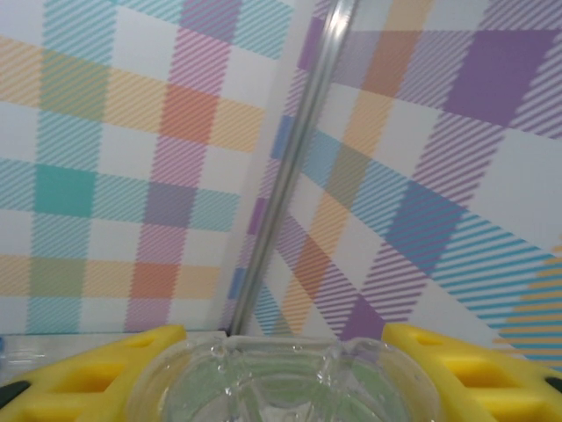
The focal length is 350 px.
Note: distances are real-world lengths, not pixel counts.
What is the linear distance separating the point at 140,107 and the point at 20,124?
174 mm

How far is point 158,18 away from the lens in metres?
0.521

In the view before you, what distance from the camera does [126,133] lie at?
57.4 centimetres

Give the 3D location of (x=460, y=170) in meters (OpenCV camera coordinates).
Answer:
(0.200, -0.046, 0.373)

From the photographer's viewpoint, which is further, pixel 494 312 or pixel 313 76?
pixel 313 76

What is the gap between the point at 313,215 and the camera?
627mm

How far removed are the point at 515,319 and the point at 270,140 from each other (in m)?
0.493

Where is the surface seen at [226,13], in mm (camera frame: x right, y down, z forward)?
(-82, -319, 551)

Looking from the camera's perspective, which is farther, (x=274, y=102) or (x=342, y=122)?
(x=274, y=102)

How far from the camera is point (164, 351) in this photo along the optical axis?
0.078 metres

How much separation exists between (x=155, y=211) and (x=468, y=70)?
0.542 metres

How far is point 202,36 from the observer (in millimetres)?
552

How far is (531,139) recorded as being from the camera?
311 millimetres

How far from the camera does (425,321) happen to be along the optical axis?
1.279 ft

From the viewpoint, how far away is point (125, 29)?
0.511 metres

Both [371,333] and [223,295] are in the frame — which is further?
[223,295]

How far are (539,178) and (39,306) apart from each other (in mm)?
796
